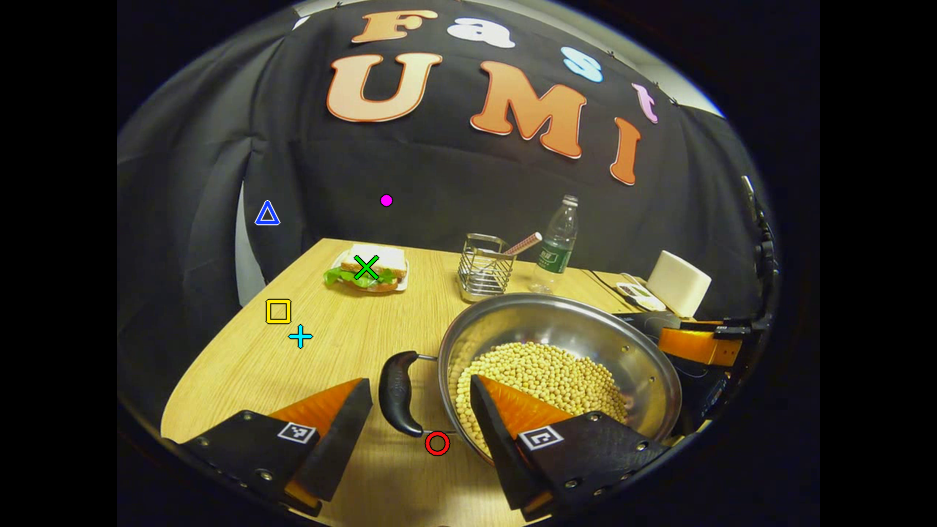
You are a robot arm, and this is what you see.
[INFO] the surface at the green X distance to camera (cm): 32.9
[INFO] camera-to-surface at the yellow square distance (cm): 23.1
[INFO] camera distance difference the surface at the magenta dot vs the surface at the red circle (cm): 45.9
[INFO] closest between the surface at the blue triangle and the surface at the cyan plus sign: surface at the cyan plus sign
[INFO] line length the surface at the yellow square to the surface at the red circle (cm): 27.1
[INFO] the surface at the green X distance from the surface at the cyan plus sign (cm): 15.7
